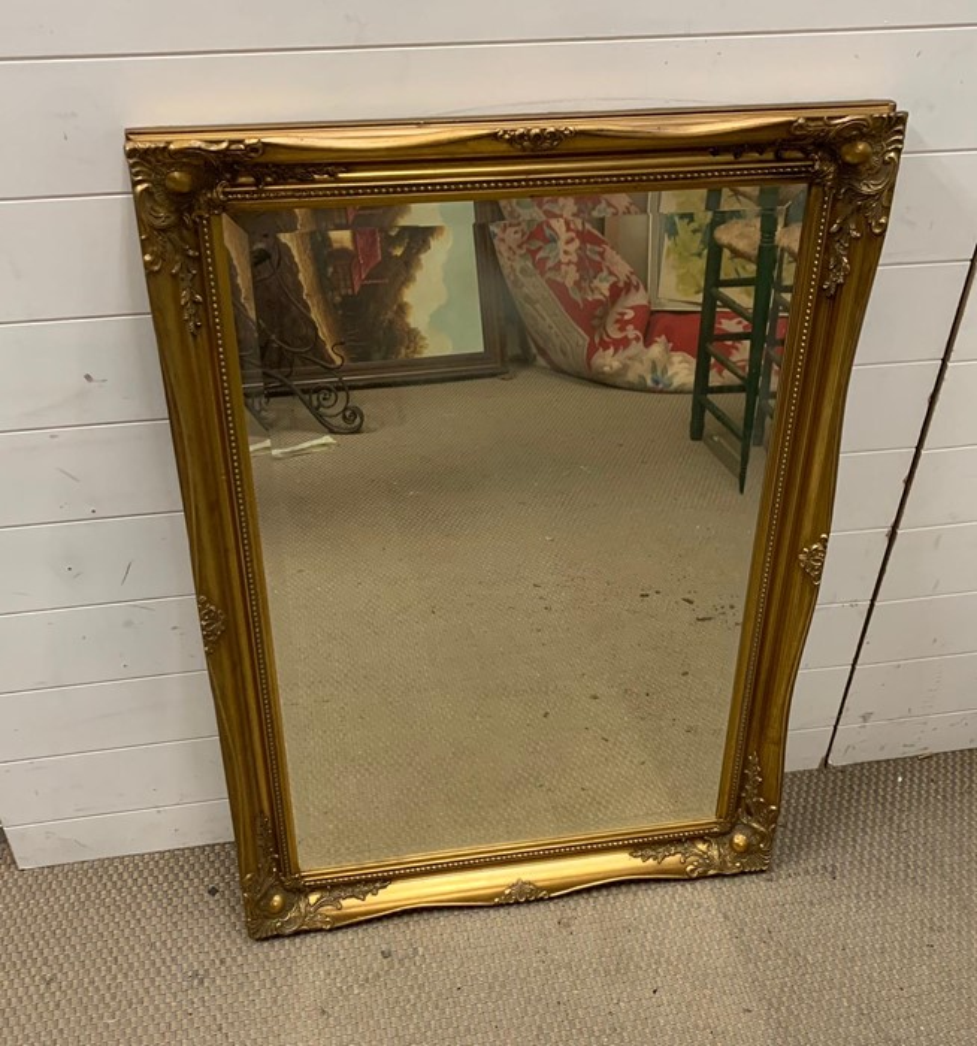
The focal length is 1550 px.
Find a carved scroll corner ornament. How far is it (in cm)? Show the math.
Position in the image: (181, 208)
Endpoints: (185, 141), (187, 332)
Apparent size = √((187 - 185)² + (332 - 141)²) = 191 px
Real size ≈ 19.1 cm
Distance = focal length · real size / apparent size = 1550 · 19.1 / 191 = 155.0 cm
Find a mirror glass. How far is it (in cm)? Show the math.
Position in the image: (511, 502)
Endpoints: (457, 849), (553, 197)
Apparent size = √((553 - 457)² + (849 - 197)²) = 659 px
Real size ≈ 76.3 cm
Distance = focal length · real size / apparent size = 1550 · 76.3 / 659 = 179.5 cm
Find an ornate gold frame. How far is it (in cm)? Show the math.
Position in the image: (448, 174)
Endpoints: (347, 921), (622, 114)
Apparent size = √((622 - 347)² + (921 - 114)²) = 853 px
Real size ≈ 92.9 cm
Distance = focal length · real size / apparent size = 1550 · 92.9 / 853 = 168.8 cm
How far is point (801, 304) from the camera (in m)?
1.71
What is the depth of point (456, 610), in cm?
188.0
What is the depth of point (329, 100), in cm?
161.1
